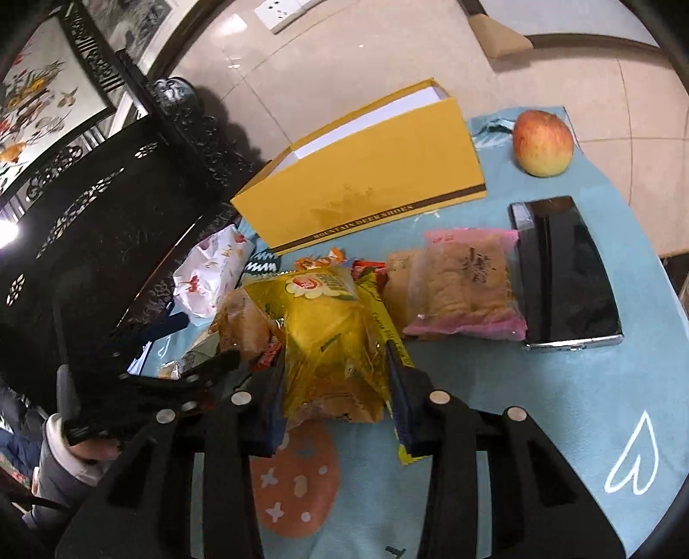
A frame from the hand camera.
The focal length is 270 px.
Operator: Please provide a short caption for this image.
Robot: Gripper handling packaged items on a table
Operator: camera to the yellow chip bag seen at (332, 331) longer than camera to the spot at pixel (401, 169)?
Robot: Nope.
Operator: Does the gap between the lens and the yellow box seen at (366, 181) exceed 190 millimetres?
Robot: Yep.
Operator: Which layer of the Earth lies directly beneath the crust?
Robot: The mantle
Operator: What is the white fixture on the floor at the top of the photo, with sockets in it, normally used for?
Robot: It is normally used for supplying electricity to plugged-in devices.
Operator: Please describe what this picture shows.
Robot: A black gripper holds a yellow package above a table with a blue cloth, on which there are other packets, an open box, a piece of fruit and a shiny black object.
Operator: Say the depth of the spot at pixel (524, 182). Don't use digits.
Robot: Two hundred thirty-five millimetres.
